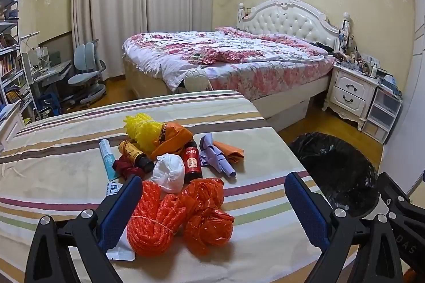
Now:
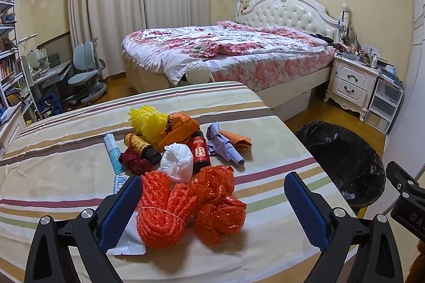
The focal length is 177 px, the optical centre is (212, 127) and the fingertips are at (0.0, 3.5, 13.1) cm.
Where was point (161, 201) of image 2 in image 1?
[150, 212]
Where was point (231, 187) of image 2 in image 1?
[220, 199]
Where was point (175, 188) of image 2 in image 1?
[165, 199]
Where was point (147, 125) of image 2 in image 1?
[141, 133]
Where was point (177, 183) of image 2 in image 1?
[167, 194]
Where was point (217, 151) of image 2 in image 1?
[209, 162]
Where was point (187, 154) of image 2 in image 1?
[179, 166]
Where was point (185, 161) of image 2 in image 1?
[177, 172]
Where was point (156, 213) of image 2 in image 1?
[145, 222]
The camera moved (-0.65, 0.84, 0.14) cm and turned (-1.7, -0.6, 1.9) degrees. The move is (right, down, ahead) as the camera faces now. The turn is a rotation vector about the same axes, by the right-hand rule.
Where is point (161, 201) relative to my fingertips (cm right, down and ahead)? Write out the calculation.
Match in image 1: (150, 212)
Lens distortion: too large to triangulate
Estimated depth ≈ 13.8 cm
Right of the camera ≈ -4.5 cm
Down from the camera ≈ 6.4 cm
From the fingertips = (right, down, depth) − fingertips = (-4.5, 6.4, 13.8) − (0.0, 3.5, 13.1) = (-4.5, 2.9, 0.7) cm
Between the fingers? no
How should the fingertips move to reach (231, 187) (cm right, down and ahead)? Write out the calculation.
Match in image 1: (220, 199)
Lens distortion: small
With the camera's turn undone = (220, 199) rotated by (1.7, 0.6, -1.9) degrees = (224, 193)
Parallax in x = 224 − 231 = -7 px, too small to triangulate
Estimated depth ≈ 16.6 cm
Right of the camera ≈ 1.9 cm
Down from the camera ≈ 5.9 cm
From the fingertips = (right, down, depth) − fingertips = (1.9, 5.9, 16.6) − (0.0, 3.5, 13.1) = (1.9, 2.4, 3.5) cm
Between the fingers? no
